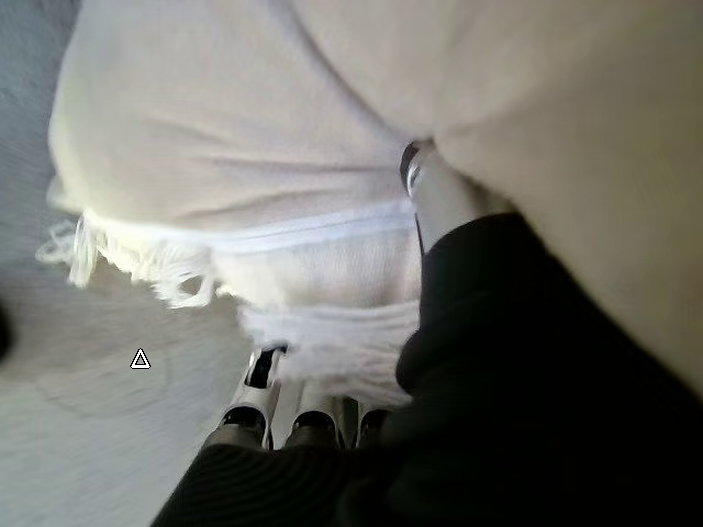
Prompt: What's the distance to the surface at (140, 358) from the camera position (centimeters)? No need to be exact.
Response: 29

